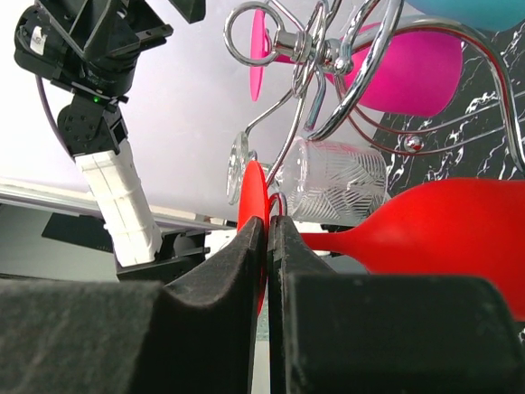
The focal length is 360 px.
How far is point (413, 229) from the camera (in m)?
0.182
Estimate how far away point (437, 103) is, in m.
0.316
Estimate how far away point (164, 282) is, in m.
0.521
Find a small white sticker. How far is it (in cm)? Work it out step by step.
Pixel: (38, 39)
Endpoints: (36, 52), (40, 28)
Size in the image = sqrt((40 - 36)^2 + (52 - 28)^2) = 24 px
Real size: about 2.6 cm
Distance = focal length * real size / size in the image = 360 * 2.6 / 24 = 39.0 cm
